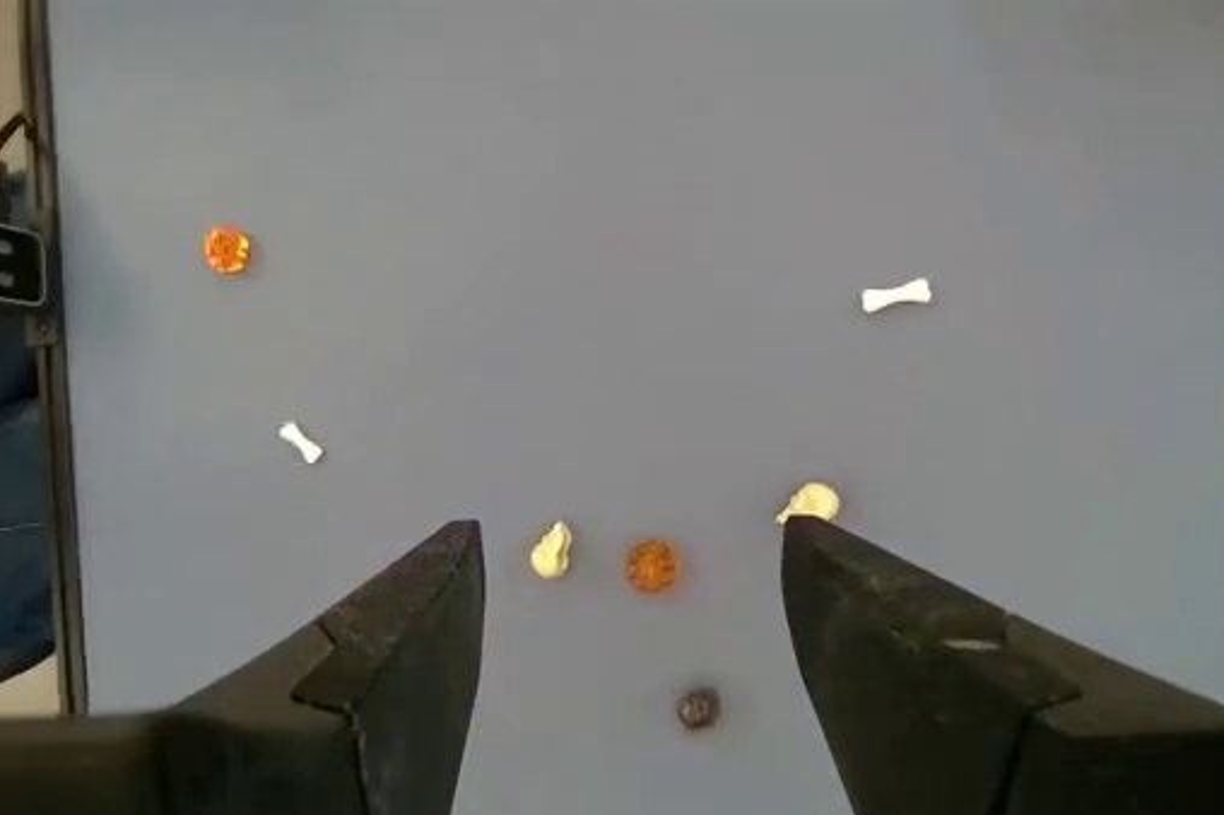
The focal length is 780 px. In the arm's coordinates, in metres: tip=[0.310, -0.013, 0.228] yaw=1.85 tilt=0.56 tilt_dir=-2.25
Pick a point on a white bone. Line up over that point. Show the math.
White bone: at (909, 292)
Where the gripper would land: (768, 517)
Error right in the image ~ 0.056 m
Error up in the image ~ 0.088 m
Image right, in the arm's axes = (cos(yaw), sin(yaw)) = (cos(1.85), sin(1.85)) = (-0.276, 0.961)
Image up, in the arm's axes = (-sin(yaw), cos(yaw)) = (-0.961, -0.276)
Move = error right * image right + error up * image up = 0.056 * (-0.276, 0.961) + 0.088 * (-0.961, -0.276) = (-0.100, 0.030) m
New position = tip + move = (0.310, -0.013) + (-0.100, 0.030) = (0.210, 0.017) m
Length of the move = sqrt((-0.100)**2 + 0.030**2) = 0.104 m
Already lined up (within 0.02 m)? 0.104 >= 0.02, so no
